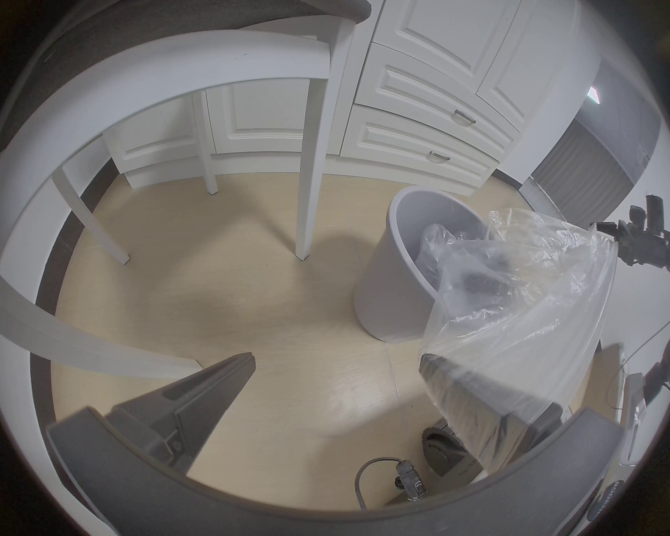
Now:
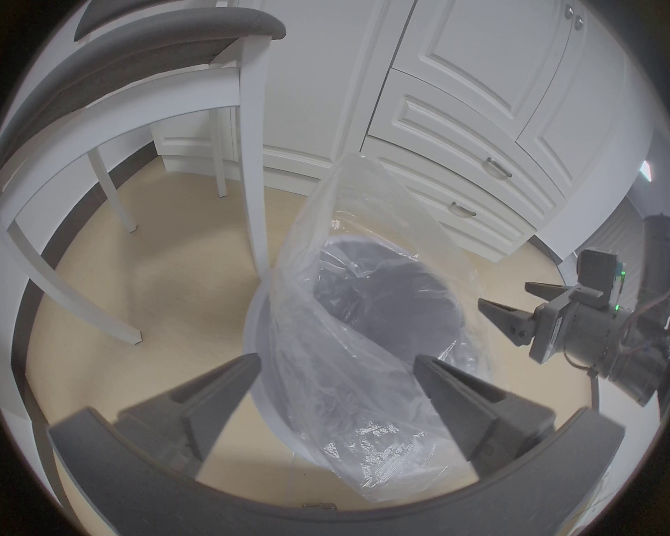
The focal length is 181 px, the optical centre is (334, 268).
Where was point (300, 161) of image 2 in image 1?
[291, 139]
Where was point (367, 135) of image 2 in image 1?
[354, 104]
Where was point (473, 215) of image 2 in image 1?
[447, 159]
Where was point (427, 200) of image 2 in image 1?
[409, 154]
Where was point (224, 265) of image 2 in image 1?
[256, 256]
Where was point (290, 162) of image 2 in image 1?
[279, 142]
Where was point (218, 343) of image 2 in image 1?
[291, 330]
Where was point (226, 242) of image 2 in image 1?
[245, 234]
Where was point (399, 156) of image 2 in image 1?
[383, 119]
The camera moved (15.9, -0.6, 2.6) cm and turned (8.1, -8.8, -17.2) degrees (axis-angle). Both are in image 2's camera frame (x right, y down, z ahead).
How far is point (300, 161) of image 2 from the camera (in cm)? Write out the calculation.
Match in image 1: (291, 139)
Lens distortion: too large to triangulate
Depth by eye ≈ 50.4 cm
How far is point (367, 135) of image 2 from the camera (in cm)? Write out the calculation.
Match in image 1: (354, 104)
Lens distortion: too large to triangulate
Depth by eye ≈ 41.3 cm
